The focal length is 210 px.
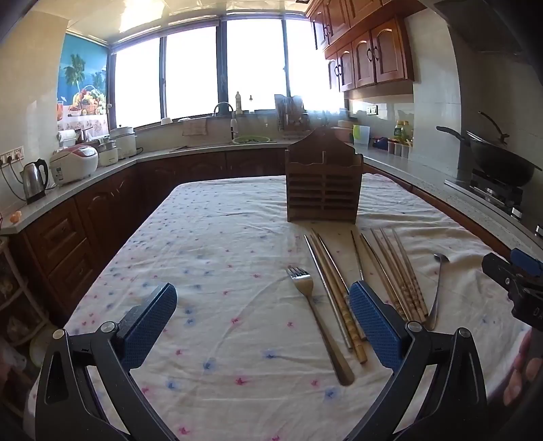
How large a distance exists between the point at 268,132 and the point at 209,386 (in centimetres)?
205.7

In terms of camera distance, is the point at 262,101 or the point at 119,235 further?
the point at 262,101

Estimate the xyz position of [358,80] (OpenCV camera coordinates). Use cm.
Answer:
(76.0, -111.6, 123.6)

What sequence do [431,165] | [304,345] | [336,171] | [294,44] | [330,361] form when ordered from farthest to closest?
[294,44] > [431,165] > [336,171] > [304,345] > [330,361]

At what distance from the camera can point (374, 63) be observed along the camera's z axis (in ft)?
3.138

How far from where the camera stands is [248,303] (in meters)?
0.266

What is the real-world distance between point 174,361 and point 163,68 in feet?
8.960

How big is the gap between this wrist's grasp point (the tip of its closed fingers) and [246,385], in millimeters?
121

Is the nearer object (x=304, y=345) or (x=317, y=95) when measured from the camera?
(x=304, y=345)

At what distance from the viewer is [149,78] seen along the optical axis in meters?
1.808

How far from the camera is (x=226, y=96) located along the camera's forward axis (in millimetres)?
1954

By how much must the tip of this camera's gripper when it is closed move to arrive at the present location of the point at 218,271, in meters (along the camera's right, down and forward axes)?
(-0.069, 0.042, 0.193)

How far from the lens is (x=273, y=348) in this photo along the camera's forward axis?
0.197 meters

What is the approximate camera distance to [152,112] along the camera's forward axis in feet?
6.424

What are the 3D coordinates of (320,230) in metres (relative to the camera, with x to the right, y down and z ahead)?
(0.119, 0.016, 0.414)

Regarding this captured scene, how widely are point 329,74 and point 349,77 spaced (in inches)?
12.18

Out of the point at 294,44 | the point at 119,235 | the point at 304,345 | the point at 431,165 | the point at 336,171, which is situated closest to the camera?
the point at 304,345

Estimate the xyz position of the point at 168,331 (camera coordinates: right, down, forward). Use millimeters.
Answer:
(-115, 136, 217)

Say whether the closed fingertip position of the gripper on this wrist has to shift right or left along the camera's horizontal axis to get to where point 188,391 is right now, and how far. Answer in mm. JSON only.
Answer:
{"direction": "left", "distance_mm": 69}

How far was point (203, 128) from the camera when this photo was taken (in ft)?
6.161

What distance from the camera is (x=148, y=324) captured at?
0.240 ft

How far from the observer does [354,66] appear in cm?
120.8

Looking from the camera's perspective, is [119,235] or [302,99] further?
[302,99]

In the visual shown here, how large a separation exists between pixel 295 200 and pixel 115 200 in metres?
1.154

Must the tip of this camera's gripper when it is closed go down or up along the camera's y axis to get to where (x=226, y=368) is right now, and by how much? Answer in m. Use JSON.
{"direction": "down", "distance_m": 0.112}

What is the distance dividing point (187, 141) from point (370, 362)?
2.179 meters

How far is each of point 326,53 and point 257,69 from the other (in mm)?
793
